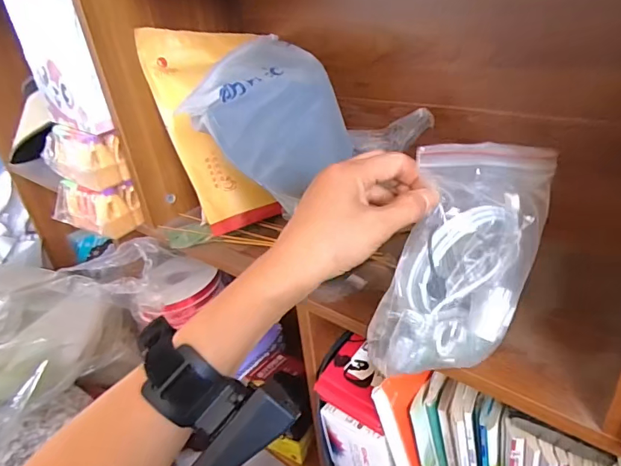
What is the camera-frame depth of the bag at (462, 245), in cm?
34.4
